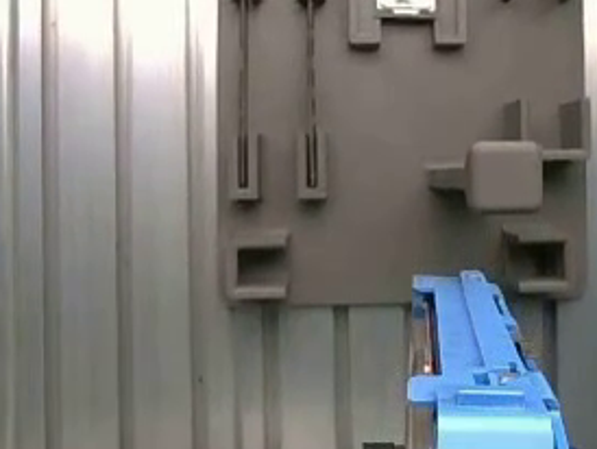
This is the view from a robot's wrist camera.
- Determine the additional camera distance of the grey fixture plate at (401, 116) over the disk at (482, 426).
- That's about 36.2 centimeters.
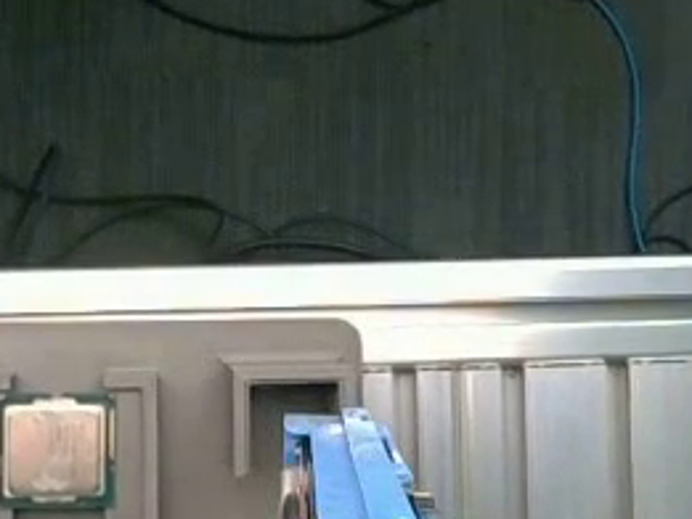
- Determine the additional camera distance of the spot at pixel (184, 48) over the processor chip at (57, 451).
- That's about 85.4 centimeters.
